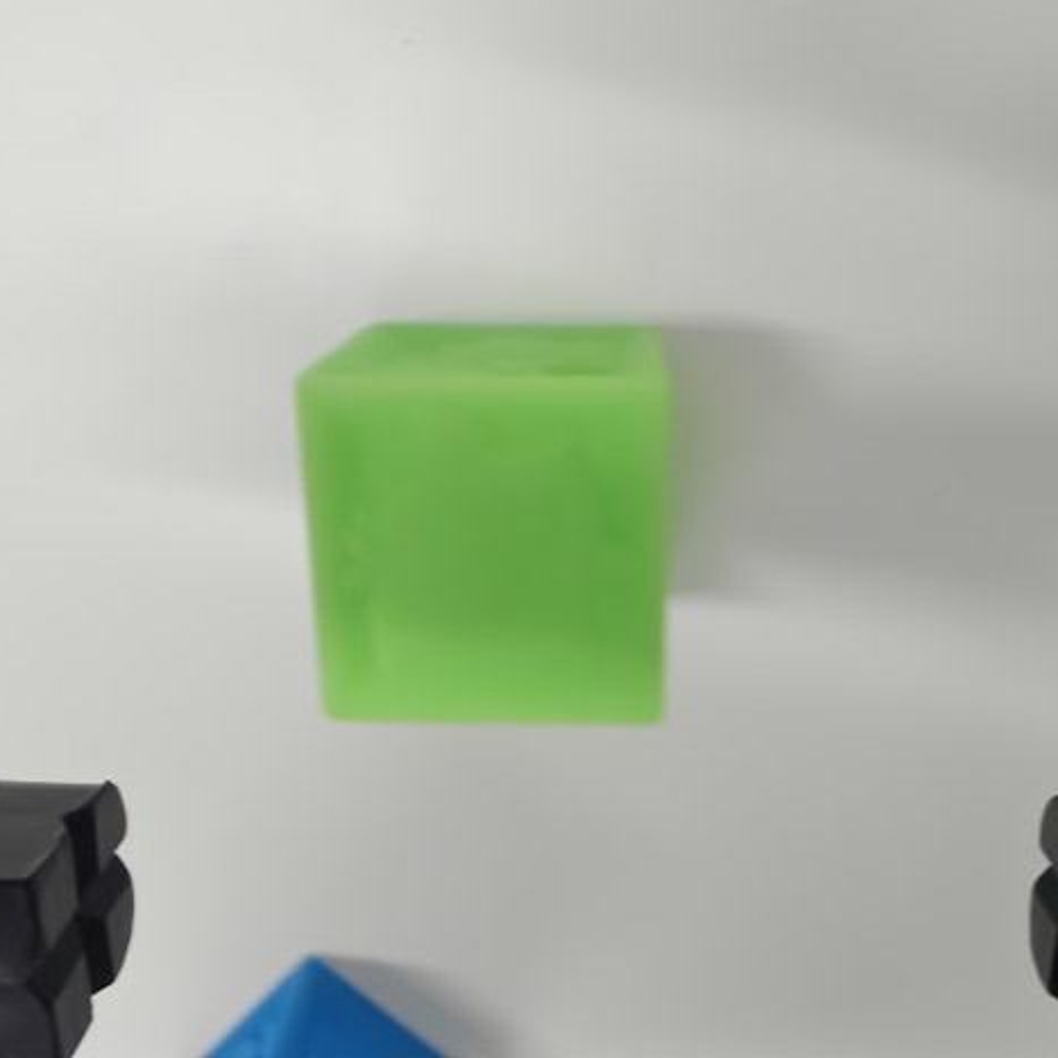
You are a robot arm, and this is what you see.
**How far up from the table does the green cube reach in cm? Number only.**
5.3

